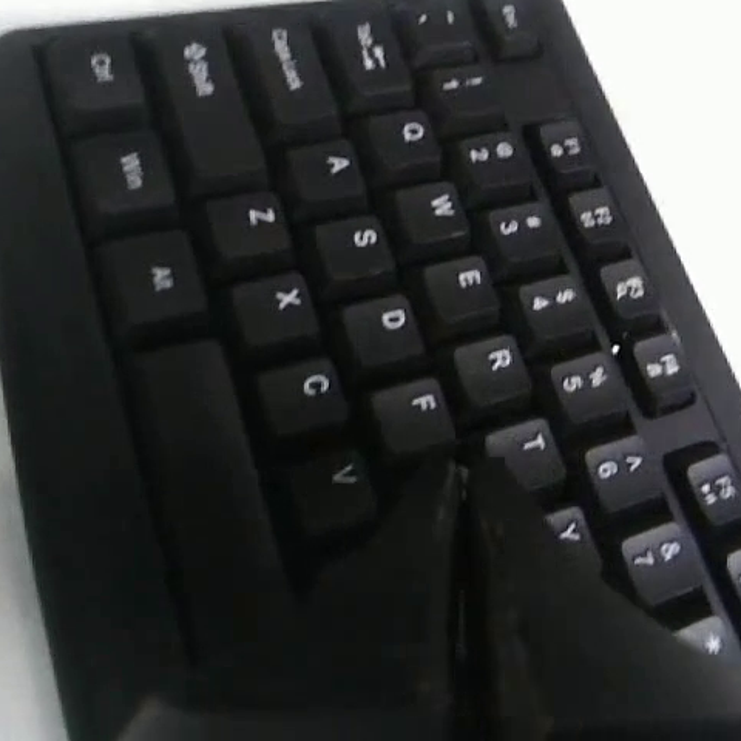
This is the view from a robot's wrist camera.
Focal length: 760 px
1. How far does the TCP still need to travel forward to reach the level of the keyboard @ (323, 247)? Reply in plain English.
That'd be 54 mm.
2. left or right to line up w/ the keyboard? Reply in plain English.
Confirmed: left.
3. I'm the arm. In my wrist camera, how far is the keyboard above or below where I'm pointing? Reply in plain English.
I'd say 36 mm up.
